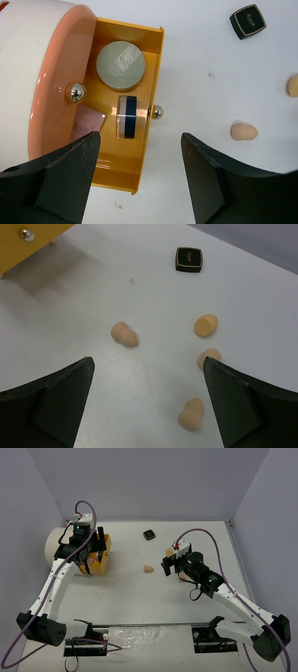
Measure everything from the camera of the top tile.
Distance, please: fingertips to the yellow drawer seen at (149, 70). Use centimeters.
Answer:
Close to 18.2 centimetres.
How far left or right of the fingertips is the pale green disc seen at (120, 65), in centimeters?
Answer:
Should be 3.6 centimetres left.
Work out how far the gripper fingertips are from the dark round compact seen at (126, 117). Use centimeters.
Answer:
Close to 9.5 centimetres.
